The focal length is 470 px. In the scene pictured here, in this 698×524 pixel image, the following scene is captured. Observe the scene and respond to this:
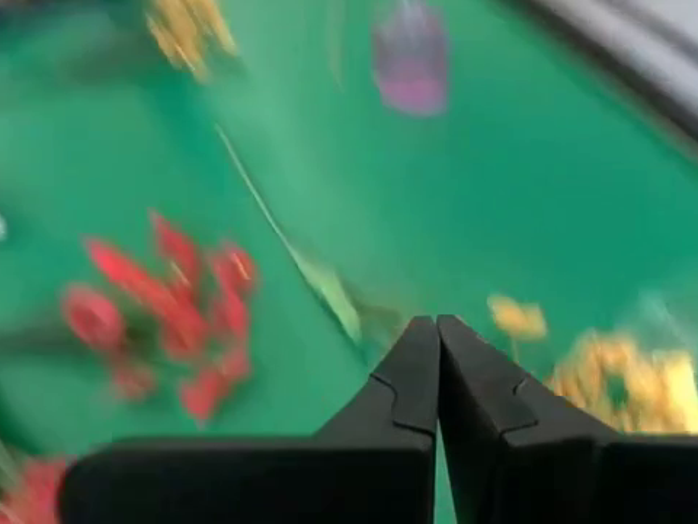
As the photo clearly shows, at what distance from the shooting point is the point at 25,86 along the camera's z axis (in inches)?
20.23

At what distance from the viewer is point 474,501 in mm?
78

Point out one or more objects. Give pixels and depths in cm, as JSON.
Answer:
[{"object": "yellow-orange spray", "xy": [639, 382], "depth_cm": 27.9}]

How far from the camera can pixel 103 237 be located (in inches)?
15.90

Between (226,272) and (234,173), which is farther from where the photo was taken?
(234,173)

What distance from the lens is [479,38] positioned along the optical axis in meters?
0.46

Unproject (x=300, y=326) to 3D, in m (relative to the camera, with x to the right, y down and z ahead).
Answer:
(-0.034, 0.046, 0.343)

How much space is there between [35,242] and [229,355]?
208 millimetres

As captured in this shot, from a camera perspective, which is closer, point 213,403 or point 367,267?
point 213,403

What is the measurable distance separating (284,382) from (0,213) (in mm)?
306

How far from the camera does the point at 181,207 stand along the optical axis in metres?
0.41

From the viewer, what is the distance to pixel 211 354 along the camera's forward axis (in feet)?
1.12

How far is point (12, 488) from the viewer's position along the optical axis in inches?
12.06

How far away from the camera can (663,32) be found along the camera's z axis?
0.45m

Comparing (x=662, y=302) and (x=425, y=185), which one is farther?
(x=425, y=185)

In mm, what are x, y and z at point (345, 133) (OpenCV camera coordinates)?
(-2, -116, 426)

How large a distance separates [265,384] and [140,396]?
86mm
